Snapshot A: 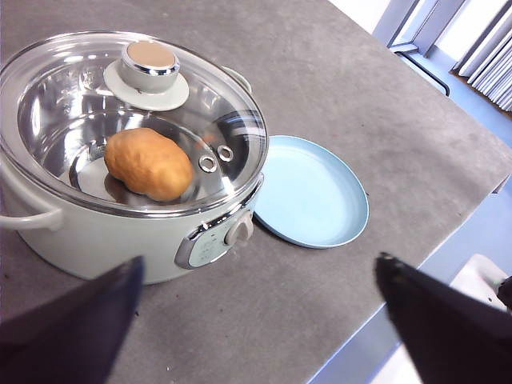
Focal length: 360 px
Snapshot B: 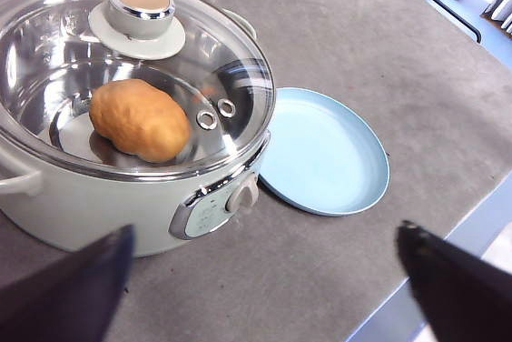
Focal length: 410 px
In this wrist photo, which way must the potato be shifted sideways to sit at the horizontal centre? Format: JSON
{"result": "right"}
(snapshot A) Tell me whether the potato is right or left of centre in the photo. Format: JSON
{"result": "left"}
